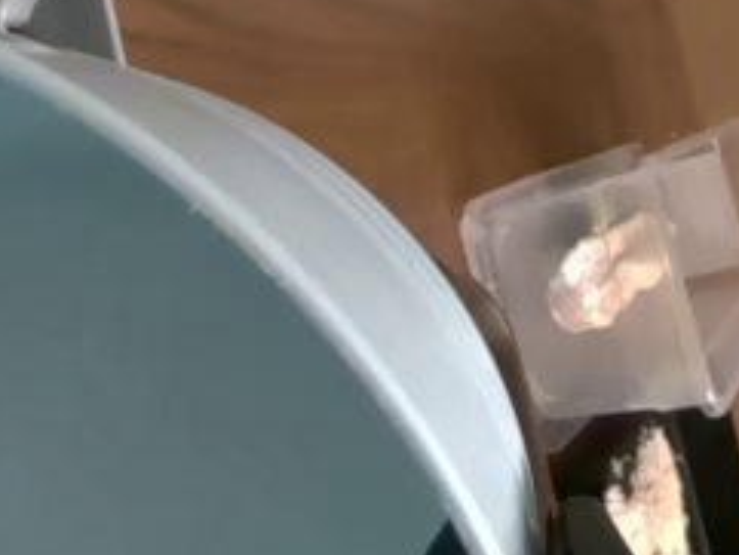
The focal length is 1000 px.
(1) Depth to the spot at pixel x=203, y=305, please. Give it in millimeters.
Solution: 129
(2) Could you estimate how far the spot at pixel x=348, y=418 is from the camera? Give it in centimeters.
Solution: 12
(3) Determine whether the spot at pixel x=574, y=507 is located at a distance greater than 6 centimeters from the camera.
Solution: yes
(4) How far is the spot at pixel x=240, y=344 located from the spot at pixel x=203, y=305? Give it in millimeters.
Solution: 7
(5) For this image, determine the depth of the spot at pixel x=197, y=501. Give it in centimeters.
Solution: 14
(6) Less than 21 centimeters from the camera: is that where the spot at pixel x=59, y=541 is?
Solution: yes
